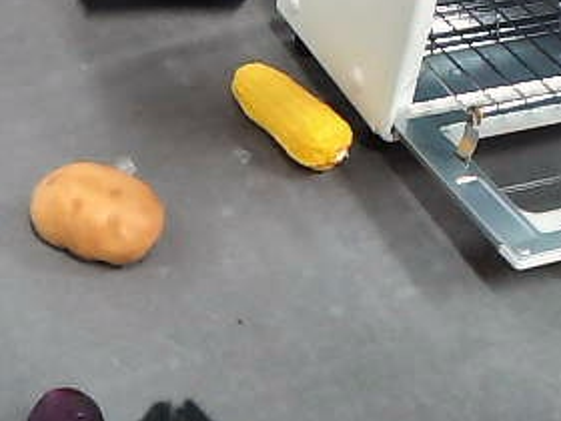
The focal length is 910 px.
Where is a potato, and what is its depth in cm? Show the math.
Location: (93, 211)
Edges: (36, 185), (157, 240)
Span in the image = sqrt((157 - 36)^2 + (240 - 185)^2) = 133 px
Real span: about 8.9 cm
Distance from the camera = focal length * real span / span in the image = 910 * 8.9 / 133 = 60.9 cm
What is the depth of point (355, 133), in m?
0.705
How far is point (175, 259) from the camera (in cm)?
60.4
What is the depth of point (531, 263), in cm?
54.7
